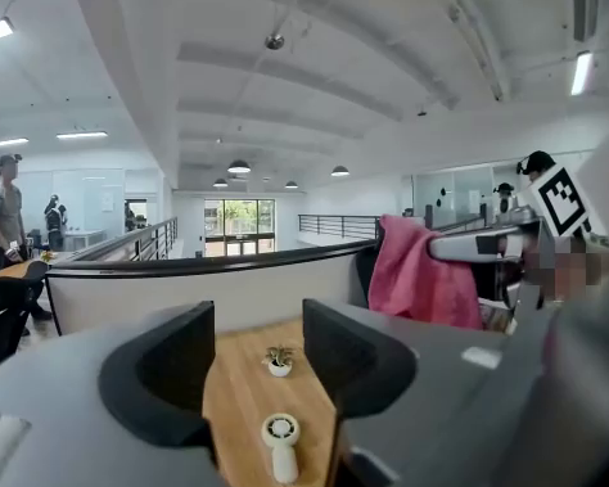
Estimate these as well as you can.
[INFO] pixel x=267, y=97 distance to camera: 3276 mm
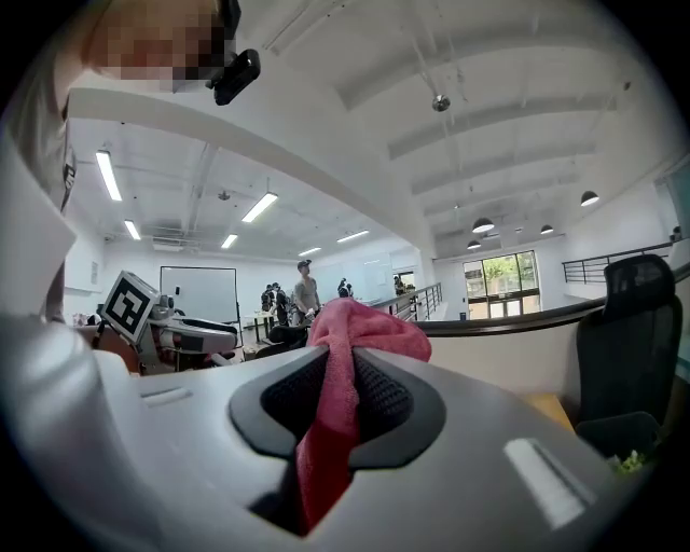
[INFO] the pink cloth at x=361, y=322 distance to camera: 120 mm
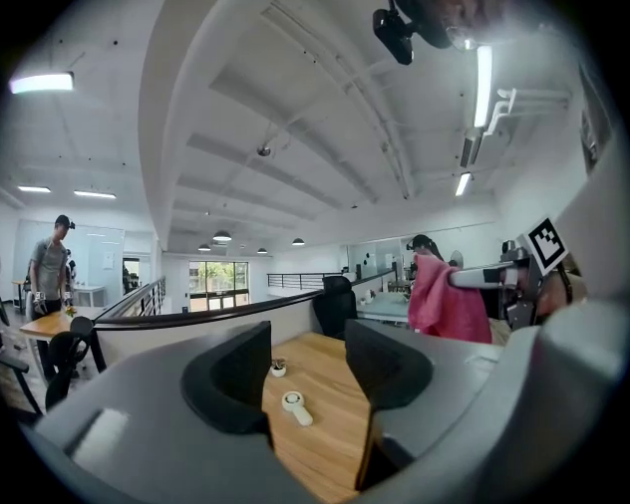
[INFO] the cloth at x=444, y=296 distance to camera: 180 mm
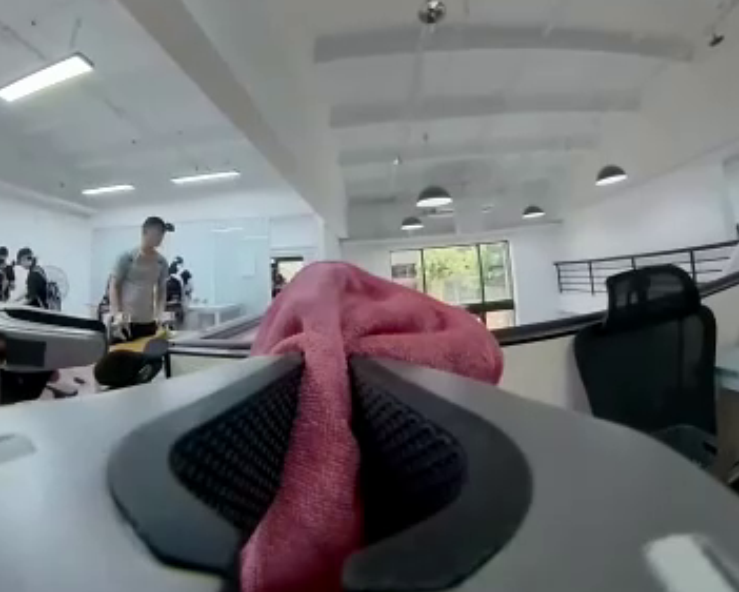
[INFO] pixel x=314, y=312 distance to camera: 120 mm
